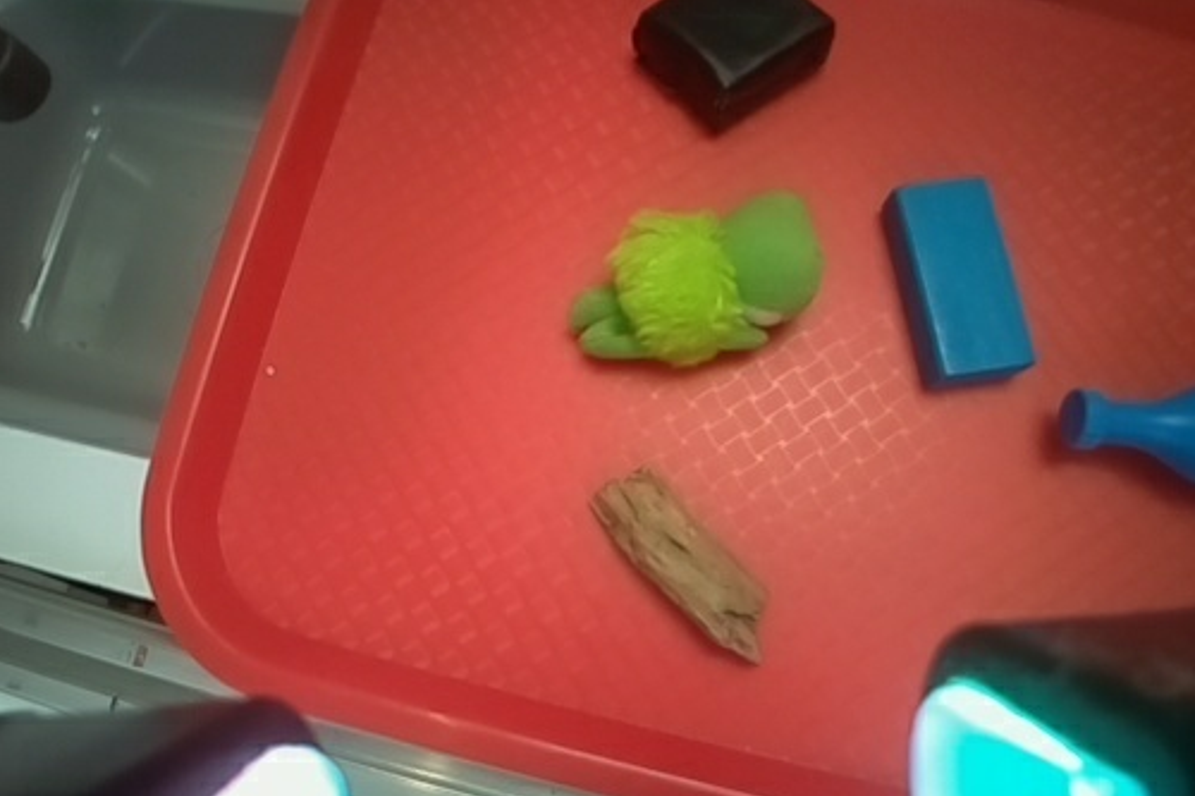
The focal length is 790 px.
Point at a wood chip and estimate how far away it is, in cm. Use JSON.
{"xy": [639, 510], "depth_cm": 22.1}
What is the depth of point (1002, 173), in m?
0.25
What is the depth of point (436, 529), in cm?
23.4
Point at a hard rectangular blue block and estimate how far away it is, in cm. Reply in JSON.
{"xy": [961, 302], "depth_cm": 22.3}
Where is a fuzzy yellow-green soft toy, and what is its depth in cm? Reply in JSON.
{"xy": [696, 290], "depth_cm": 20.7}
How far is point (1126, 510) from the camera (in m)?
0.23
